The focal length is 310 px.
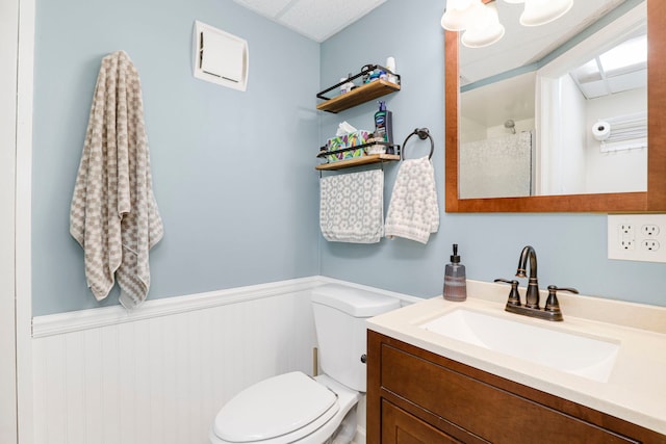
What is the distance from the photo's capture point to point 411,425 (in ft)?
2.81

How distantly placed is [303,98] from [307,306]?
4.14 feet

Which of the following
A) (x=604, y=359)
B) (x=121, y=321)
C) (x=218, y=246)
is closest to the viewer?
(x=604, y=359)

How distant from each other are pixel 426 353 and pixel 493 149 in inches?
31.9

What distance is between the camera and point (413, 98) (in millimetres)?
1447

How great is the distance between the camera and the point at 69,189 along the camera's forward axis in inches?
46.1

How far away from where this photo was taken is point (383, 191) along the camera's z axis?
5.15 ft

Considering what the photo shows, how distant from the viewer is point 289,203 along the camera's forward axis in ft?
5.93

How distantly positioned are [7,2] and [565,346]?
2135 mm

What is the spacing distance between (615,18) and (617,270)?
76 centimetres

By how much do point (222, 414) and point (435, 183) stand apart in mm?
1252

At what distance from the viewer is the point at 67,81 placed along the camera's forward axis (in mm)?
1162

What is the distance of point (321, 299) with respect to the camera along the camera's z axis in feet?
4.88

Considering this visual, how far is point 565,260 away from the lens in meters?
1.02

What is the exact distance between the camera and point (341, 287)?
1624mm

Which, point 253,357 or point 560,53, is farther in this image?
point 253,357

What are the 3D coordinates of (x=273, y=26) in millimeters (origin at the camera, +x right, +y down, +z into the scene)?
(-333, -1090, 1716)

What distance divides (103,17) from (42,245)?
921 mm

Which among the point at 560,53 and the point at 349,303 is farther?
the point at 349,303

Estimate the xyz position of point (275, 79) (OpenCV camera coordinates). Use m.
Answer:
(-0.32, -0.80, 1.73)

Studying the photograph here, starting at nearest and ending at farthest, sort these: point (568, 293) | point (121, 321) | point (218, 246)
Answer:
point (568, 293) → point (121, 321) → point (218, 246)

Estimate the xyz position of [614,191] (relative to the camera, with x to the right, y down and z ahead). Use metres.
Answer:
(0.84, -0.09, 0.92)

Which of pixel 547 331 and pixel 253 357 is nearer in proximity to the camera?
pixel 547 331
